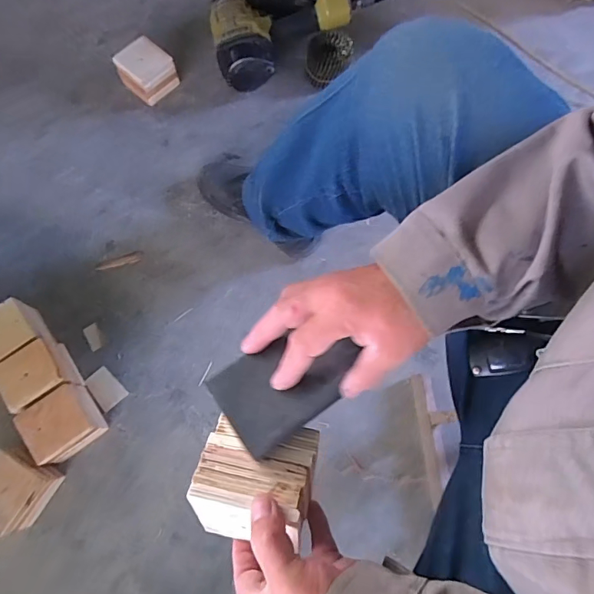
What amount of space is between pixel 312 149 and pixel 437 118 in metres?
0.219

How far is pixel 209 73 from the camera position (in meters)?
0.970

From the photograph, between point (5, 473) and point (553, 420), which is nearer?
point (553, 420)

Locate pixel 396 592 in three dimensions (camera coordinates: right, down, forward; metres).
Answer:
(0.068, 0.202, 0.301)

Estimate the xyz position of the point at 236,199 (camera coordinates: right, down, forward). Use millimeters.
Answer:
(-111, -181, 814)

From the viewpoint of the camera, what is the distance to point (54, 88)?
1017mm

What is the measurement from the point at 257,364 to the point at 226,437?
7.0 centimetres

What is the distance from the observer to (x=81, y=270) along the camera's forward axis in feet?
2.787

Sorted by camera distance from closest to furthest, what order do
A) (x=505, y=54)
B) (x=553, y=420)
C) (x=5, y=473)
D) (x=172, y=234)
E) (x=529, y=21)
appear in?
(x=553, y=420) → (x=505, y=54) → (x=5, y=473) → (x=172, y=234) → (x=529, y=21)

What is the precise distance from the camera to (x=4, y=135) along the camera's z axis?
97.0 centimetres

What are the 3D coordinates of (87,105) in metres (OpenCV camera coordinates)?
(-0.459, -0.420, 0.965)

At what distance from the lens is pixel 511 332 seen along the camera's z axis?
36.8 cm

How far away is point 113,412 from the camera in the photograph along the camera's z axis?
0.774 m

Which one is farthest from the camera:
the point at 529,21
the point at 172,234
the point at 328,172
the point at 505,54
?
the point at 529,21

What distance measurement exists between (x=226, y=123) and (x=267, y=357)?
0.724 metres

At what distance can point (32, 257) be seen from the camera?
0.859 m

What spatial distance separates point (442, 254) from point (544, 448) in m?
0.141

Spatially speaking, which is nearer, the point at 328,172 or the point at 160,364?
the point at 328,172

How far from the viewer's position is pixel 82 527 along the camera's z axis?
2.395 feet

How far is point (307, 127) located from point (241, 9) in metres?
0.514

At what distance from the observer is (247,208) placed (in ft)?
2.586

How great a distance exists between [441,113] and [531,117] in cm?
7.7

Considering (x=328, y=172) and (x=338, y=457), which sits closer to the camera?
(x=328, y=172)
